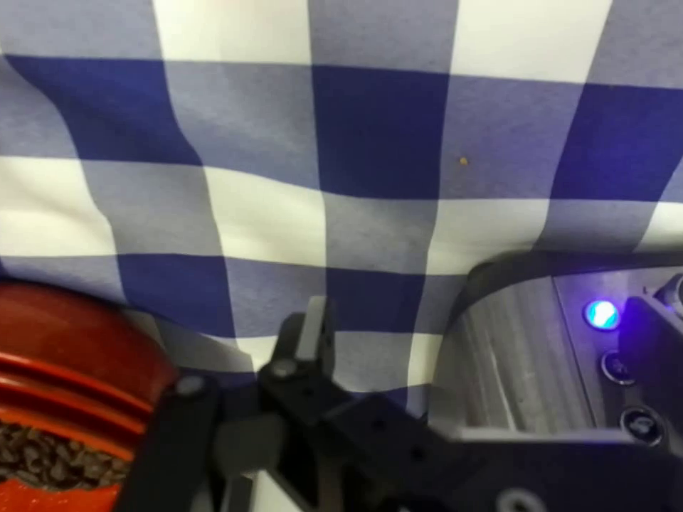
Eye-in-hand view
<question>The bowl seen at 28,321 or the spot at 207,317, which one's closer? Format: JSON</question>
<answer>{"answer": "bowl seen at 28,321"}</answer>
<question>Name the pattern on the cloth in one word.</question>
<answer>Checked</answer>
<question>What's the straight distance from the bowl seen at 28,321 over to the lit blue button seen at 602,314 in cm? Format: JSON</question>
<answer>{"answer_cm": 19.1}</answer>
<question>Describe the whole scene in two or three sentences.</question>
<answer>A blue and white checked cloth covers the surface. At the lower left is a glossy orange-red container holding small dark brown pieces, and at the right is a silver metallic device with a glowing blue light. Dark mechanical gripper parts reach in from the bottom edge.</answer>
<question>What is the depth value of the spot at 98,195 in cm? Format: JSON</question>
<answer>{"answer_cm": 18.2}</answer>
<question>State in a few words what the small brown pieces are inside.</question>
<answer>The orange-red container</answer>
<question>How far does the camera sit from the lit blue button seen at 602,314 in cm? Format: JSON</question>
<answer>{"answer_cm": 15.6}</answer>
